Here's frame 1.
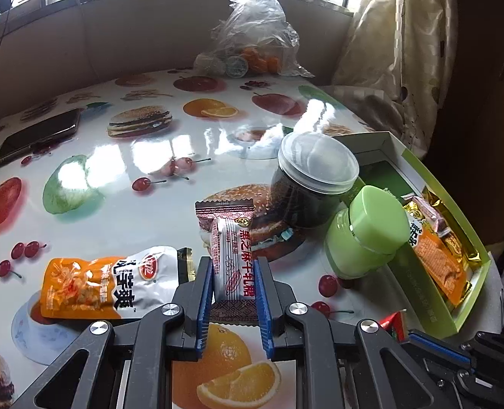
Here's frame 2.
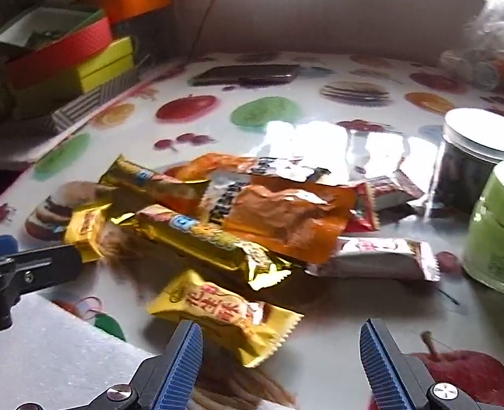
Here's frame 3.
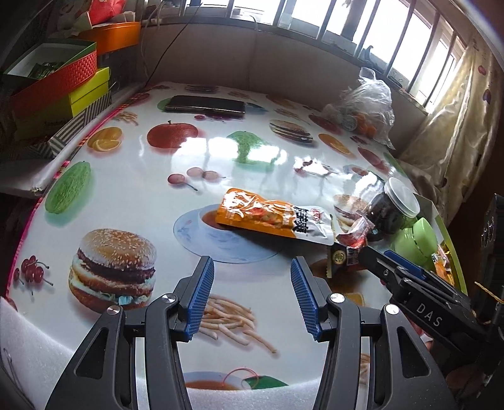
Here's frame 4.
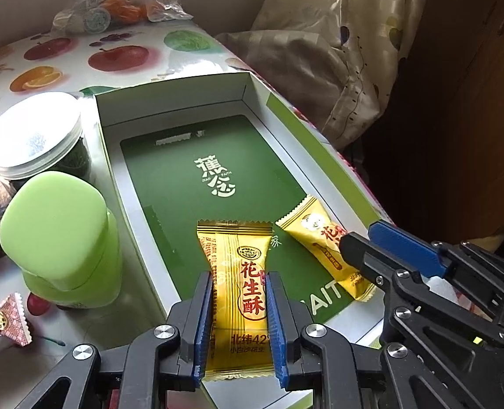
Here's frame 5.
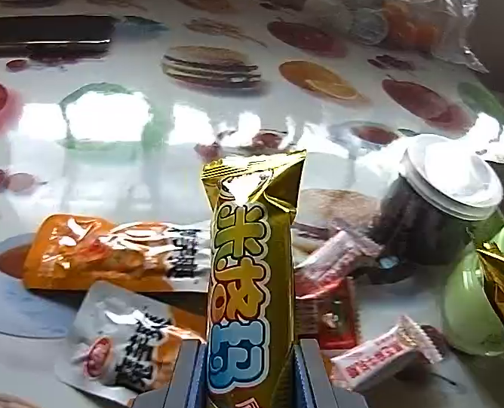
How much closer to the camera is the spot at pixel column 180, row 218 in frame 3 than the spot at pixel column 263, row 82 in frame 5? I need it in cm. 23.3
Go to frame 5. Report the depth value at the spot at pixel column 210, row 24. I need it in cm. 49.7
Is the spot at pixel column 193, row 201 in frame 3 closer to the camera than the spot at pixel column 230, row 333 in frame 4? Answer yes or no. no
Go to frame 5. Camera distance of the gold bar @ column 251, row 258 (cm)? 12.3
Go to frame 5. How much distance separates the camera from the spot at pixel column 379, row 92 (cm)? 46.0
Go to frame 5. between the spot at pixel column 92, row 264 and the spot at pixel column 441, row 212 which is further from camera spot at pixel column 441, row 212
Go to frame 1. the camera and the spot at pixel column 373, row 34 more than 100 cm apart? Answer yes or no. no
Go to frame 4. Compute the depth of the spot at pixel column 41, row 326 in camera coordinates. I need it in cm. 10.9
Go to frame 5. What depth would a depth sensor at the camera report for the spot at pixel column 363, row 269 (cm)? 27.6
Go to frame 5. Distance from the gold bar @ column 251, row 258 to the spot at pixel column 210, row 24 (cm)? 43.6
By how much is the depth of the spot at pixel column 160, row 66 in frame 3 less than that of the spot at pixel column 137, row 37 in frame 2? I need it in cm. 23.7
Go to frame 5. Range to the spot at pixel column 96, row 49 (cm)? 40.8
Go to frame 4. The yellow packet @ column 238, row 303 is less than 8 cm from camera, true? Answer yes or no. no
